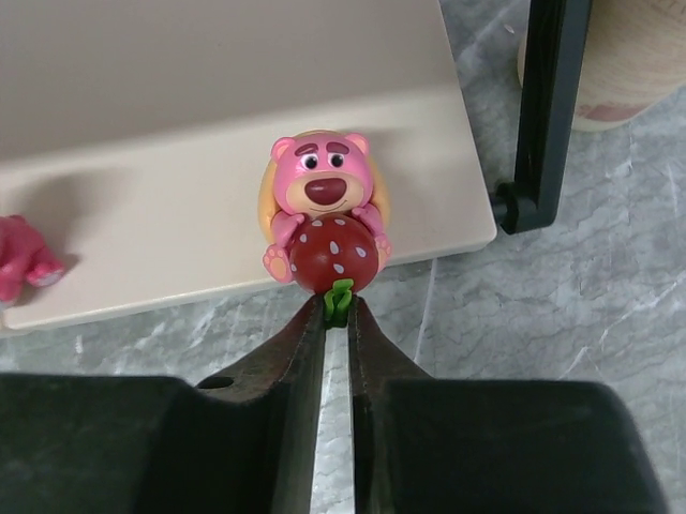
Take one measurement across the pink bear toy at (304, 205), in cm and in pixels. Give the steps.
True span ≈ 4.9 cm
Edge pixels: (259, 209), (388, 199)
Span in pixels = √((388 - 259)² + (209 - 199)²) = 129 px
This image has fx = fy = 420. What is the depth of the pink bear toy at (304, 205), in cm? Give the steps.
Depth = focal length × true span / span in pixels = 420 × 4.9 / 129 = 16.0 cm
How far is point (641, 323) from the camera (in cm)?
21.6
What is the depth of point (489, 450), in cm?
3.0
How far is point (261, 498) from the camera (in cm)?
6.8
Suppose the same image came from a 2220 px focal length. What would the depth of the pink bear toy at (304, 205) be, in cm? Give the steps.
Depth = focal length × true span / span in pixels = 2220 × 4.9 / 129 = 84.3 cm
